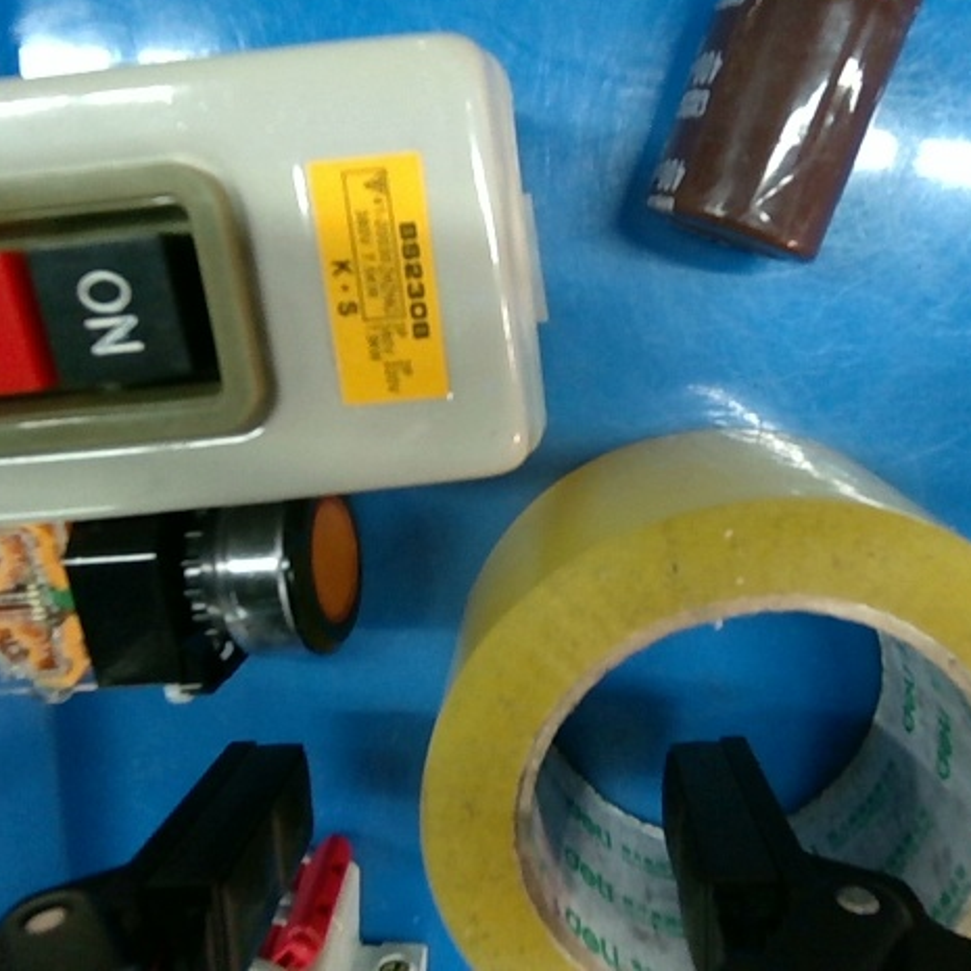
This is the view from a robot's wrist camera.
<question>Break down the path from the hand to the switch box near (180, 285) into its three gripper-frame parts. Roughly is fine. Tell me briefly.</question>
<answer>Should be 3 cm to the left, 9 cm up and 6 cm back.</answer>
